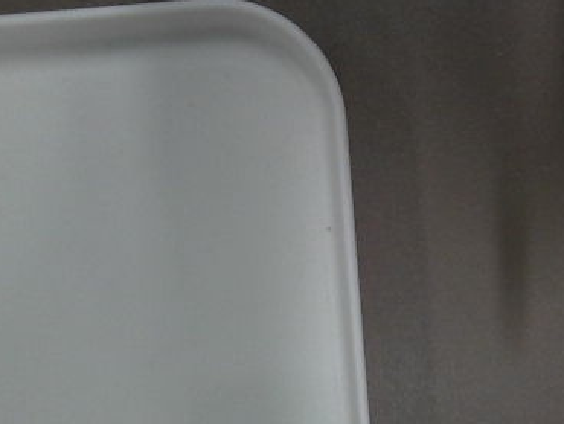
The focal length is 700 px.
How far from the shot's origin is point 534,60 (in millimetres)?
204

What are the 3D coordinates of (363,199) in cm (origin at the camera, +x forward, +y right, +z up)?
(21.4, 2.5, 0.4)

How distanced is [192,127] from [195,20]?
31 mm

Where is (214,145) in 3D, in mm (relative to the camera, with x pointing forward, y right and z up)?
(216, -20, 20)

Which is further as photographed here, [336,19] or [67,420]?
[67,420]

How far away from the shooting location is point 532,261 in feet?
0.692

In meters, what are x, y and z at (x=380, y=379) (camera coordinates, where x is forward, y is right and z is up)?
(0.220, 0.031, -0.053)

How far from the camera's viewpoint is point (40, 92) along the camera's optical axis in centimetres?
21.9

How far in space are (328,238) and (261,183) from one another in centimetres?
2.6

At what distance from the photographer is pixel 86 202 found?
0.221 meters

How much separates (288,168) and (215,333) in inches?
2.22

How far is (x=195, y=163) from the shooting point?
0.217 m

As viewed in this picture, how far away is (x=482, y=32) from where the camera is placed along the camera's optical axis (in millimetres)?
205

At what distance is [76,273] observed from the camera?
224 millimetres

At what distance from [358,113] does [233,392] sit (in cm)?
9.6

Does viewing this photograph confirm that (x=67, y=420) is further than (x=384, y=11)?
Yes

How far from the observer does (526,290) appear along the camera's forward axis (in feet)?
0.696

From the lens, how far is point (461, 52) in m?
0.206

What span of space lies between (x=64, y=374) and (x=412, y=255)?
4.53 inches

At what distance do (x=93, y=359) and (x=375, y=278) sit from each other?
9.2 centimetres
